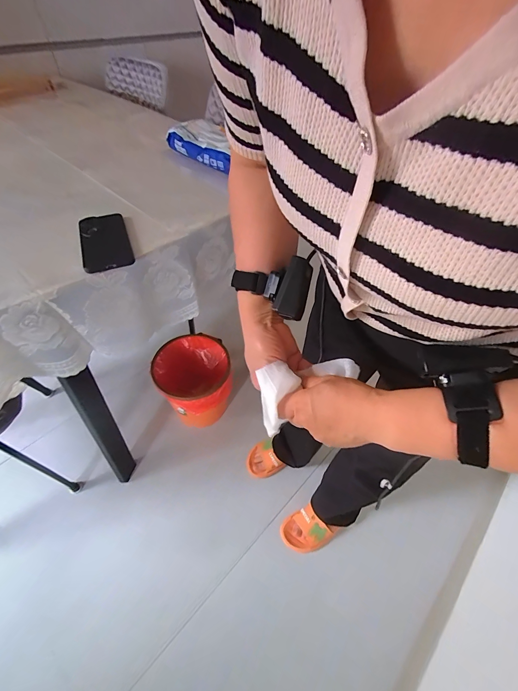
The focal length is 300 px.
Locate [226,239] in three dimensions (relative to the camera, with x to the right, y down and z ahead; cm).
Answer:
(-6.7, -22.1, 63.6)

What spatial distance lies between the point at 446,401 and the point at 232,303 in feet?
3.561

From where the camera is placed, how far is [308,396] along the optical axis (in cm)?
32.9

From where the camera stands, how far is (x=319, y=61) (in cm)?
15.3

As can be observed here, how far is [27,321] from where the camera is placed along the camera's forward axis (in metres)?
0.447

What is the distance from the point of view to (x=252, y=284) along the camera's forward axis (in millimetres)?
377

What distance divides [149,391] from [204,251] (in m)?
0.809

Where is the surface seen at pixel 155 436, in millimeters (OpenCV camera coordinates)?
(-388, 341, 1140)

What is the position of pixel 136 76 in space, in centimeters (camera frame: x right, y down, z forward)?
(-44.6, -98.1, 110.8)

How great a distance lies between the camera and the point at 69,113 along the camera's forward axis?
108.8 centimetres

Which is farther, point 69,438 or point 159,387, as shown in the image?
point 69,438

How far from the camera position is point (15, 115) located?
89.0 centimetres

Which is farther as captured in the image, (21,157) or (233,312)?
(233,312)

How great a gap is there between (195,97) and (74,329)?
115.7cm

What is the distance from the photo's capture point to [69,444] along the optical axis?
107.1 cm

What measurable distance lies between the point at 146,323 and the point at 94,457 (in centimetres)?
70.1

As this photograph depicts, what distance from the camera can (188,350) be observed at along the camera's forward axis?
1.061 m

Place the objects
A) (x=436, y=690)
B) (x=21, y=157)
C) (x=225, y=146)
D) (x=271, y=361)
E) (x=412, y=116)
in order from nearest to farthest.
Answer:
(x=412, y=116) < (x=271, y=361) < (x=225, y=146) < (x=21, y=157) < (x=436, y=690)

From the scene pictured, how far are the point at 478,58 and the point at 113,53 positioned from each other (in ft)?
4.951

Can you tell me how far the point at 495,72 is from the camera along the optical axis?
4.42 inches

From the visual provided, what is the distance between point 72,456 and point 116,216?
2.922ft

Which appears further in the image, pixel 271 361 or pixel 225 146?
pixel 225 146

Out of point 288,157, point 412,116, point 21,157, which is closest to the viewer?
point 412,116
